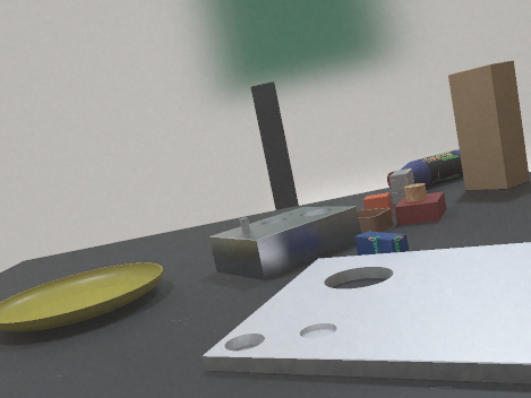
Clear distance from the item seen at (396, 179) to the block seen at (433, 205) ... 2.7 inches
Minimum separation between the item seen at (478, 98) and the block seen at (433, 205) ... 4.2 inches
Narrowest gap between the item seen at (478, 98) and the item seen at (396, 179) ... 2.7 inches
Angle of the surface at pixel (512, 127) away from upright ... 0°
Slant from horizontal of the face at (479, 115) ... 90°
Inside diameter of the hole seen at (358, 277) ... 2.1 inches
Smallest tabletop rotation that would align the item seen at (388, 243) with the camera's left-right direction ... 60°
